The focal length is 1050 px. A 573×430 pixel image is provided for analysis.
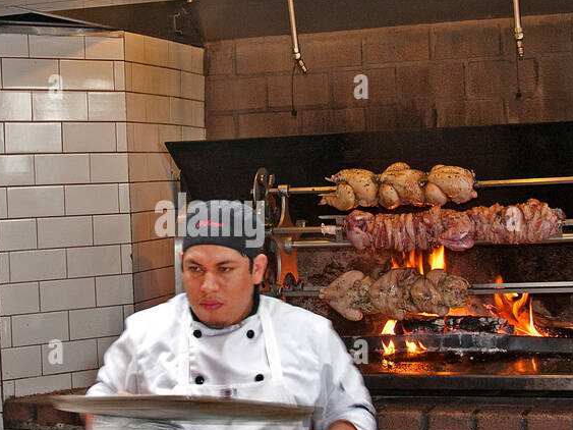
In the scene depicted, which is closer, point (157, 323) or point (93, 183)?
point (157, 323)

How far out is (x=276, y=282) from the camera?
4762mm

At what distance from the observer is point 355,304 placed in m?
4.53

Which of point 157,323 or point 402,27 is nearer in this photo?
point 157,323

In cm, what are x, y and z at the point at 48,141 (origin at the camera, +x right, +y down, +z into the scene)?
(-107, -33, 467)

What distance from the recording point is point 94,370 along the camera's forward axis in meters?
4.82

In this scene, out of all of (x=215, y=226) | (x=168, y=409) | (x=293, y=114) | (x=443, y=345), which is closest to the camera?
(x=168, y=409)

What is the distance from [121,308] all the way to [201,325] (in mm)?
1668

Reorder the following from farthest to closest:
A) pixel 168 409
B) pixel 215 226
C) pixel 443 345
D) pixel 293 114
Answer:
pixel 293 114, pixel 443 345, pixel 215 226, pixel 168 409

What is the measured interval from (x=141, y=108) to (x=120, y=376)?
1.92 m

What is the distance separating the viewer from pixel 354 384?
3.24 m

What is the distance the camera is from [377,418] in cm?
394

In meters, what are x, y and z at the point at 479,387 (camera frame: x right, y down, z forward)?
(0.73, 0.65, 4.00)

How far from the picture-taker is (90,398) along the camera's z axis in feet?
6.89

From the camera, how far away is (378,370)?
13.6ft

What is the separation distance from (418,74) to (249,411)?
3.32 metres

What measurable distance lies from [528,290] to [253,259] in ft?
5.16

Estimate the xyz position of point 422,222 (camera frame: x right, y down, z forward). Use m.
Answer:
(0.57, 0.03, 4.52)

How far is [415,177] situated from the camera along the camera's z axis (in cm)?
453

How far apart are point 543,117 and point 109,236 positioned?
6.77 feet

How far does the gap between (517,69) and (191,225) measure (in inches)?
93.1

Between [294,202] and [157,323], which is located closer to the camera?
[157,323]

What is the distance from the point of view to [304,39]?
5251mm
